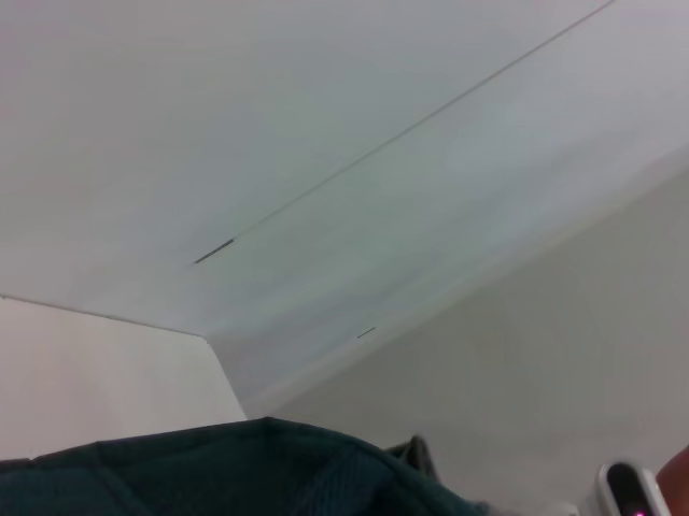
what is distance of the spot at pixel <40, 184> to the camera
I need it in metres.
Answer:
approx. 0.408 m
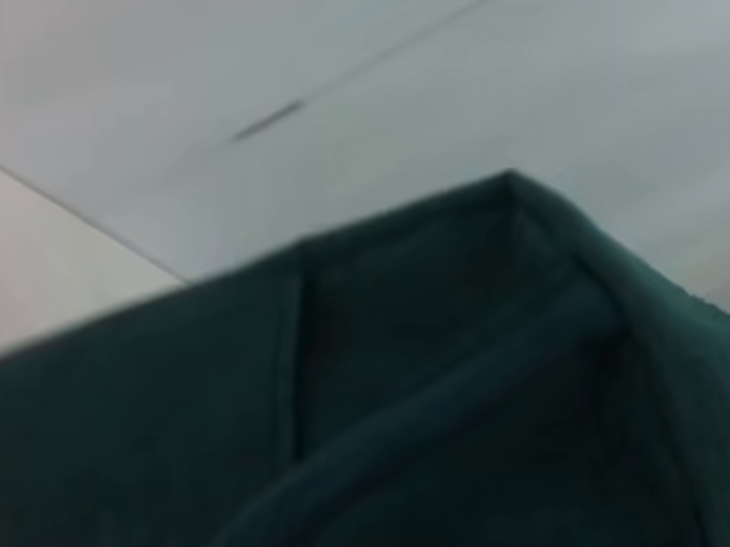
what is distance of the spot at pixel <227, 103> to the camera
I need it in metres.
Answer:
approx. 0.640 m
